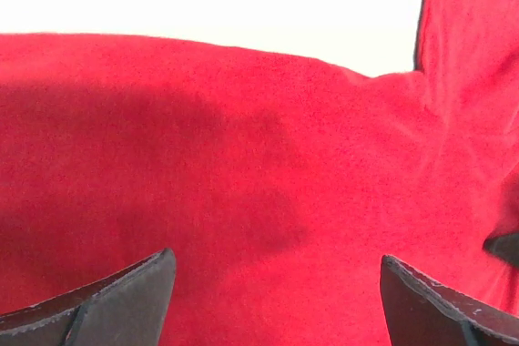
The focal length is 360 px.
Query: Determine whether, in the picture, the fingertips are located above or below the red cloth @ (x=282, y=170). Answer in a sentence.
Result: The fingertips appear below the red cloth @ (x=282, y=170) in the picture.
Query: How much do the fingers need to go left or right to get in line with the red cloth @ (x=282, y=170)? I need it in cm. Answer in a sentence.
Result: It's 0.1 centimetres to the right.
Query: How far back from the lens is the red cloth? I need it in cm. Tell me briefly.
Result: 19.3 centimetres, roughly.
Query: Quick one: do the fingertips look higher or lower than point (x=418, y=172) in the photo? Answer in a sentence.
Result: In the photo, the fingertips appear lower than point (x=418, y=172).
